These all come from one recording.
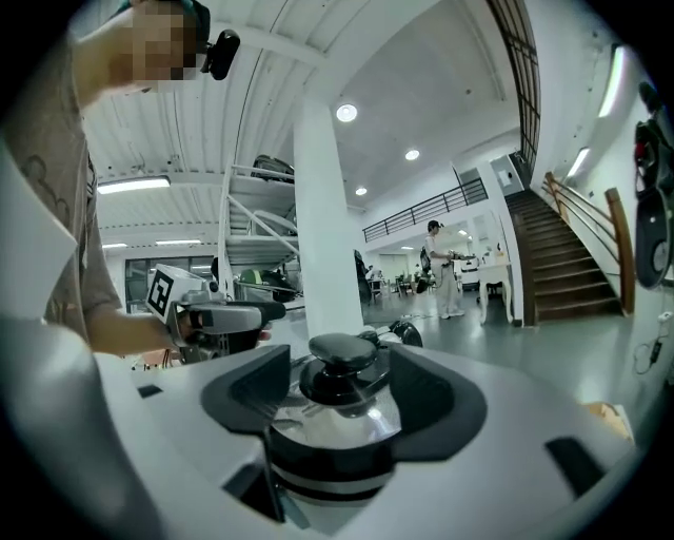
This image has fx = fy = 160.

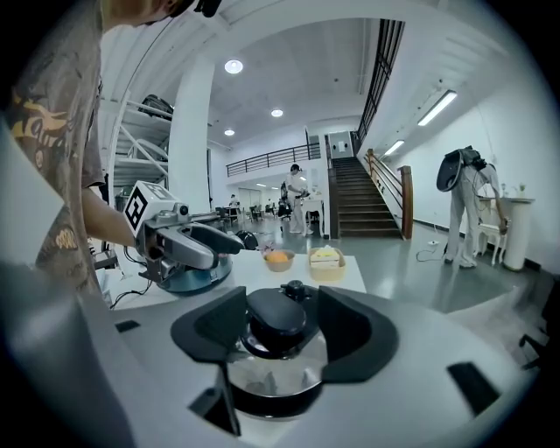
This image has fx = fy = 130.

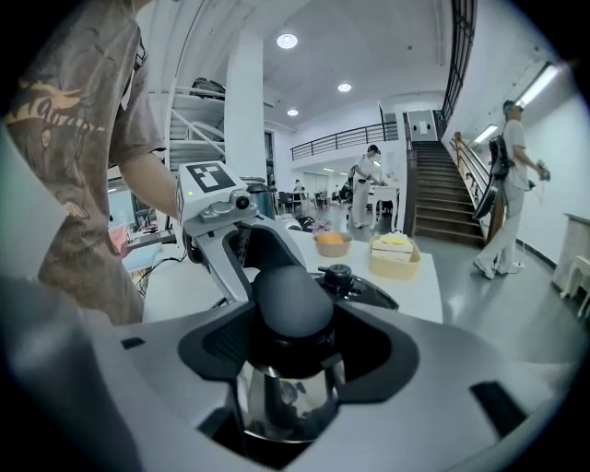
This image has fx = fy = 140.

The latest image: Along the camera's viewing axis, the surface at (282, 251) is seventeen centimetres out.
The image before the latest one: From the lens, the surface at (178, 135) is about seventy-six centimetres away.
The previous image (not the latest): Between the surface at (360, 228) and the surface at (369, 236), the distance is twenty-six centimetres.
